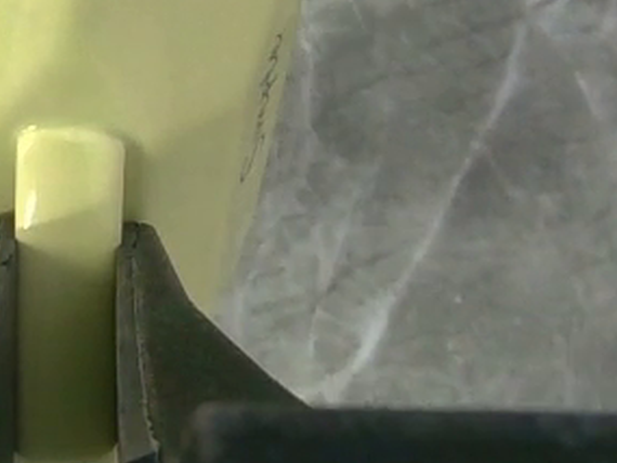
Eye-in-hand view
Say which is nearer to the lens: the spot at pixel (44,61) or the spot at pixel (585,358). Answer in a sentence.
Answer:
Between the spot at pixel (44,61) and the spot at pixel (585,358), the lens is nearest to the spot at pixel (44,61).
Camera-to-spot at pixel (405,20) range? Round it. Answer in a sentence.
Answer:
Seen from the camera, the spot at pixel (405,20) lies at a depth of 32 cm.
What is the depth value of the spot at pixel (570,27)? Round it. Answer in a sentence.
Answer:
The photo places the spot at pixel (570,27) at a depth of 32 cm.
